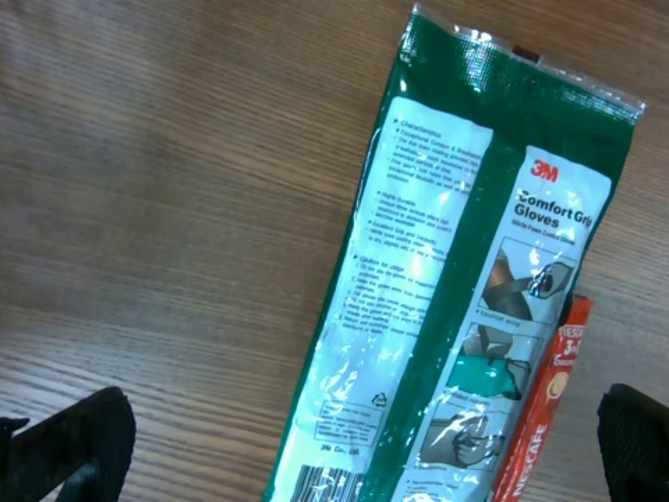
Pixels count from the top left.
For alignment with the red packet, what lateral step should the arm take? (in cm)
Right: 10.4 centimetres
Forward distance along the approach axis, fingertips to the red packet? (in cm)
12.7 centimetres
